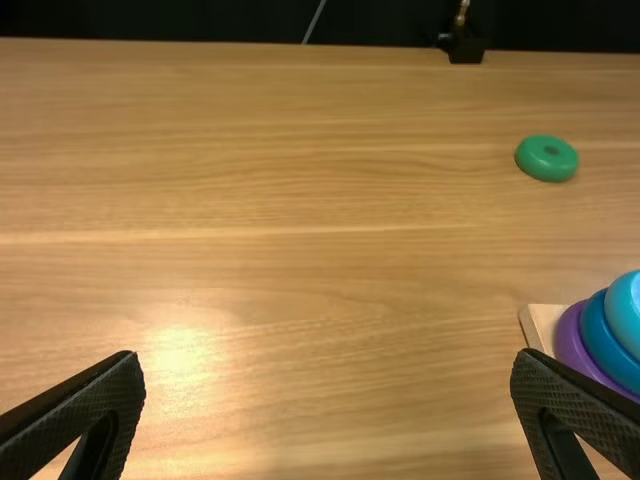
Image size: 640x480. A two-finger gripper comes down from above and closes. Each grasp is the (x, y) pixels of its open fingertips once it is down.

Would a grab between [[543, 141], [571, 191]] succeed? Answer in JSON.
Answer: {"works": true}

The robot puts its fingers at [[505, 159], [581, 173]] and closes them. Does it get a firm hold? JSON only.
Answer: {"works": true}

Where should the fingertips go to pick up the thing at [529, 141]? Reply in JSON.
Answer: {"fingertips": [[505, 147], [584, 180]]}

